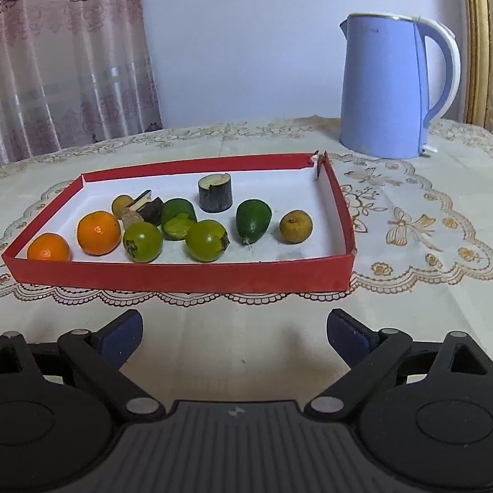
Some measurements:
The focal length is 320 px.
the green fruit @ [253, 213] physical width:
3.0 cm
depth of the red box @ [288, 181]:
35.9 cm
closer to camera (the green fruit @ [253, 213] vs the blue kettle @ [386, 112]):
the green fruit
d(the green fruit @ [253, 213], the red box @ [288, 181]):
10.9 cm
